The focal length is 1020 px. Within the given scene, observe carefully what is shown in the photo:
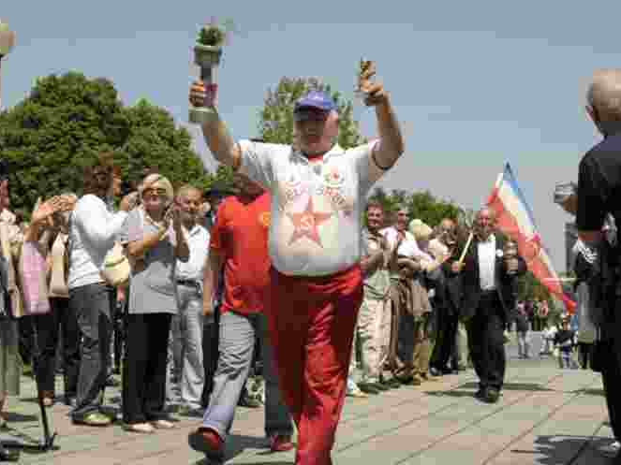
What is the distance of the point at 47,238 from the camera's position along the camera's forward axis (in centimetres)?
1043

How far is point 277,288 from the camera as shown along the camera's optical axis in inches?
244

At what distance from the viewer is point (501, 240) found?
12070mm

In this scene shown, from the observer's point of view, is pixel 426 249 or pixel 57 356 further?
pixel 426 249

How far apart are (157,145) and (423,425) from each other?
43829mm

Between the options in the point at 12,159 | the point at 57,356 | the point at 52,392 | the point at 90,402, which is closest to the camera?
the point at 90,402

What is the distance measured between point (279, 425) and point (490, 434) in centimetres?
197

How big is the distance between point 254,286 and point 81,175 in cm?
247

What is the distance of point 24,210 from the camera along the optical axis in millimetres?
46426

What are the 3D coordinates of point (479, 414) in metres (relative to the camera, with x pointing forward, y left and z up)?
(10.04, -1.66, -1.79)

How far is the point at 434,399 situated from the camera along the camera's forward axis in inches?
452

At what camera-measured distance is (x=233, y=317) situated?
24.8 feet

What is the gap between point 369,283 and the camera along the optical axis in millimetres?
12345

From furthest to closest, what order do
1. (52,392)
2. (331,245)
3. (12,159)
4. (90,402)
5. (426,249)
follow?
1. (12,159)
2. (426,249)
3. (52,392)
4. (90,402)
5. (331,245)

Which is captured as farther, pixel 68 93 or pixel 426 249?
pixel 68 93

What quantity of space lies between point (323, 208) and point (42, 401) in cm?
272

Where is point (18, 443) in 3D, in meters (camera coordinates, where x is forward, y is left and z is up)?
(7.49, 2.17, -1.57)

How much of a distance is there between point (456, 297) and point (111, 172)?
7.24m

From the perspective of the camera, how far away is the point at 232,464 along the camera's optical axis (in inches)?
272

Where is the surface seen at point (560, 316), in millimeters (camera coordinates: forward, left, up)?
(51583, -12585, -4248)

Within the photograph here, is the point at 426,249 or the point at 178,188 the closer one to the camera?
the point at 178,188

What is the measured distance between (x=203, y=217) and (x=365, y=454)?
4.83 m

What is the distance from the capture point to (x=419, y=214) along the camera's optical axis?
7913 cm
